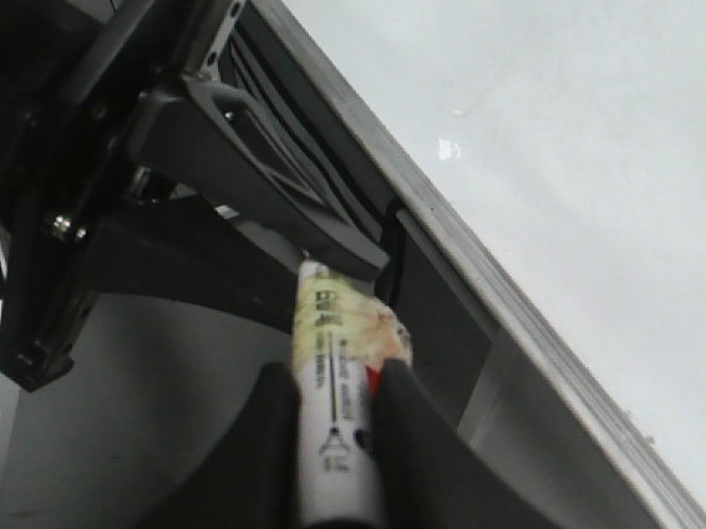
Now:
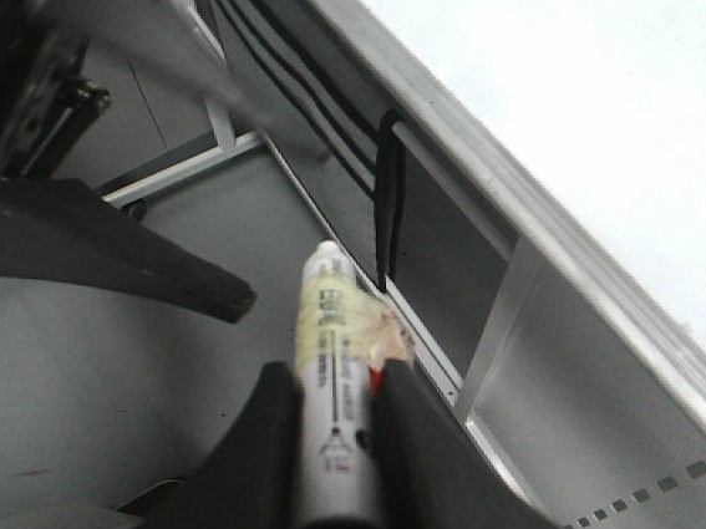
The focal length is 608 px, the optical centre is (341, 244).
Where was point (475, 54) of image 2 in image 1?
[469, 173]
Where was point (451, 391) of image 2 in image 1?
hidden
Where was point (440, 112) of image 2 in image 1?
[438, 217]
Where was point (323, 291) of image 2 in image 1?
moved
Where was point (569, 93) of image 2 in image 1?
[543, 214]
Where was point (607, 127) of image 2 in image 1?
[571, 245]
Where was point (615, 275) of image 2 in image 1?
[574, 366]
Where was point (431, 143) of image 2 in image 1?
[430, 241]
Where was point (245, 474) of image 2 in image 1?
on the gripper
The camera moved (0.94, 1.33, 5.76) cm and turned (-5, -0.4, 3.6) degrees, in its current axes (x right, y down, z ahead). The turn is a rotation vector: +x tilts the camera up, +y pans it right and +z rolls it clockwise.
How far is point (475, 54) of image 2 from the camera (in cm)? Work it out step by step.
In image 1: (469, 173)
Lens distortion: small
Without the rotation = (469, 173) rotated by (5, 0.4, -3.6) degrees = (469, 110)
Shift in y = 110 - 54 = 56 px
Pixels from centre = 110 - 244 = -134 px
Depth = (focal length * move down - pixels from centre * move ahead) / shift = (608 * 1.33 - (-134) * 5.76) / 56 = (808.64 - (-771.84)) / 56 = 1580.48 / 56 = 28.2 cm
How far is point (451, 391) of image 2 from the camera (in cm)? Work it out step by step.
In image 1: hidden, so can't triangulate
Estimated depth ~ 65.1 cm
